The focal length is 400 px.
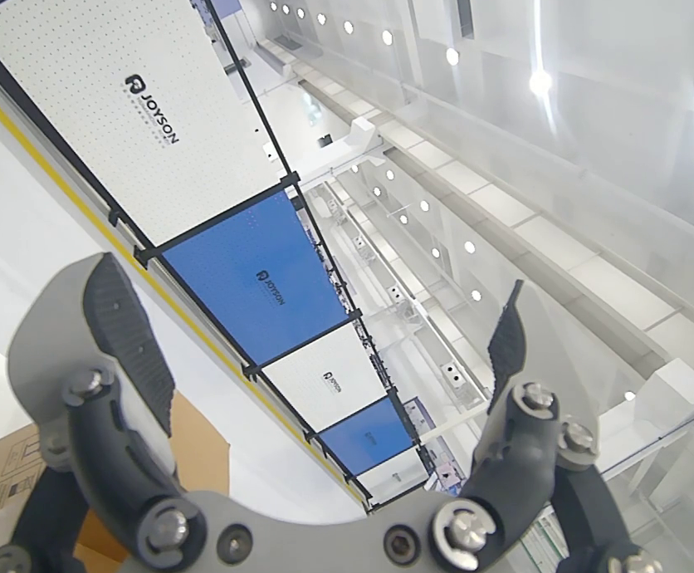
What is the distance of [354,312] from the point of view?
11.742 ft

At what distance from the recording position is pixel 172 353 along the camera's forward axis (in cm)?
240.6

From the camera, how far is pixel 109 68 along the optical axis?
1849mm

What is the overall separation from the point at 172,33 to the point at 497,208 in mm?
10478

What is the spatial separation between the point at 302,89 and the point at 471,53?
6913mm

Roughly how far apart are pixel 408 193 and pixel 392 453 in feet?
34.787

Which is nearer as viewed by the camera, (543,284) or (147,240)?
(147,240)

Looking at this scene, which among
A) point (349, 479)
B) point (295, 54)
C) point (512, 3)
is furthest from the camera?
point (295, 54)

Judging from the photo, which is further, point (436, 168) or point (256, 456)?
point (436, 168)

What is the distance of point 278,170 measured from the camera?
2525mm

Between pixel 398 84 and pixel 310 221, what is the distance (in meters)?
12.862

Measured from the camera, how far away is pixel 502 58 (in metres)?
9.867

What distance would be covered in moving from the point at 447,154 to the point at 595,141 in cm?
475.4

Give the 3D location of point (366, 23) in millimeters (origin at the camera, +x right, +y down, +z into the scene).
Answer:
(708, -9317, 13477)

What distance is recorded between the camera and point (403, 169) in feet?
46.141

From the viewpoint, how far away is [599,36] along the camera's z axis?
7554 millimetres

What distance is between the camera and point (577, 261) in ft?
30.834

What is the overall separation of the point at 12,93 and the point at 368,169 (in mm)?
14160

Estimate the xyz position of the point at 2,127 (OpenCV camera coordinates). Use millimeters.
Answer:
(-1612, -740, 1647)

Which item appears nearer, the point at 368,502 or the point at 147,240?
the point at 147,240

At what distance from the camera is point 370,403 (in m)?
4.568

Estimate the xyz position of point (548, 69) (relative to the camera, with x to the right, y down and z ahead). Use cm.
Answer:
(460.3, -496.7, 894.3)

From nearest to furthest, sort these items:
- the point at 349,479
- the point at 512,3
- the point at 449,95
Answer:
1. the point at 349,479
2. the point at 512,3
3. the point at 449,95
